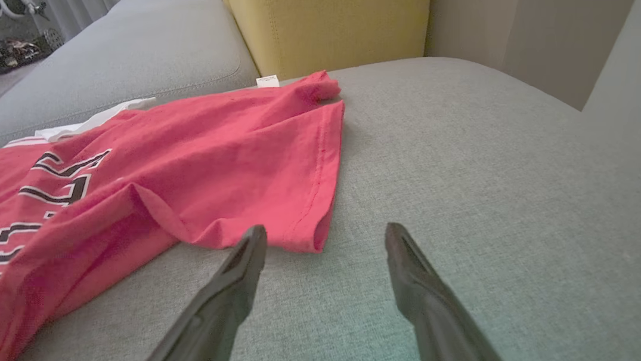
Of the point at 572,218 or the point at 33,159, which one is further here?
the point at 33,159

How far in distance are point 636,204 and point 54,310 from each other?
359mm

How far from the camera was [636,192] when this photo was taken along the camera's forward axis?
19.2 cm

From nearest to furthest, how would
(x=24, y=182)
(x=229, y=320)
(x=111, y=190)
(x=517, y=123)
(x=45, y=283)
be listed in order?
1. (x=229, y=320)
2. (x=45, y=283)
3. (x=111, y=190)
4. (x=24, y=182)
5. (x=517, y=123)

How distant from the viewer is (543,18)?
0.432 meters

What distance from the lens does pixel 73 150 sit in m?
0.247

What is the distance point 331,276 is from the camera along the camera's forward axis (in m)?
0.159

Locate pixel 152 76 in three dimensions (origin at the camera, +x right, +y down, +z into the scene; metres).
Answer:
(-0.307, -0.189, 0.554)

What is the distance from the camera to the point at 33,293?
142 mm

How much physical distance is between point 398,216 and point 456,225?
0.035 meters

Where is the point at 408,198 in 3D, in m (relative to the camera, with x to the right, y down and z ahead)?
(0.060, 0.012, 0.198)

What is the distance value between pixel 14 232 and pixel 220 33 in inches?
27.52

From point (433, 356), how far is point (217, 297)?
0.056 metres

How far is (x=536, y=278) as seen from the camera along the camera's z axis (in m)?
0.150

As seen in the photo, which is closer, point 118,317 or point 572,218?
point 118,317

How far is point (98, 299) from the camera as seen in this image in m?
0.158

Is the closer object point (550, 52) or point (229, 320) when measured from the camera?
point (229, 320)

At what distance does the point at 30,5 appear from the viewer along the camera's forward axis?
240.4 centimetres

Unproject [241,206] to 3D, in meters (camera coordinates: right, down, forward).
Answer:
(-0.053, 0.018, 0.197)

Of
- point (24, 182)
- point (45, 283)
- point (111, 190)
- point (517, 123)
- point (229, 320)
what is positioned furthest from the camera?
point (517, 123)

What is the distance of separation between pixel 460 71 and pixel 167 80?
0.486 metres

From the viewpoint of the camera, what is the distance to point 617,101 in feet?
1.703

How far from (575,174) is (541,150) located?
0.102ft
